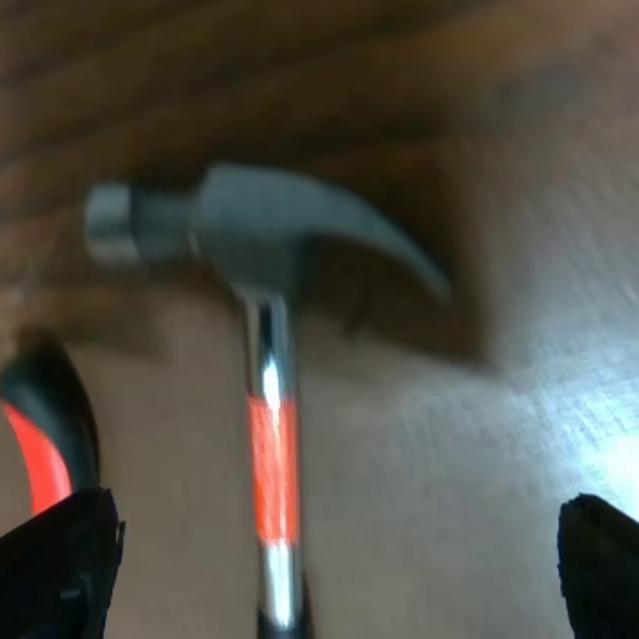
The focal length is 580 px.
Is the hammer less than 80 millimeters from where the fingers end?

Yes.

